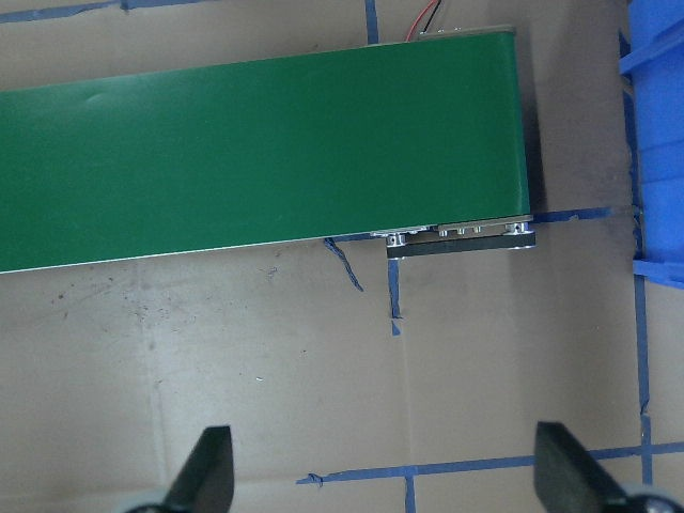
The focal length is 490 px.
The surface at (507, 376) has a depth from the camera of 49 centimeters.
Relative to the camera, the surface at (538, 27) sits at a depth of 47 centimeters.
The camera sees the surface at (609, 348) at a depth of 49 centimeters.
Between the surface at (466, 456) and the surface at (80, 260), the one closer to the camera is the surface at (80, 260).
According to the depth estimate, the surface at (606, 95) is 47 centimeters from the camera.
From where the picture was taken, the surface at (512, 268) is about 48 centimeters away.
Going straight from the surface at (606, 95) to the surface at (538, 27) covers 9 centimeters.
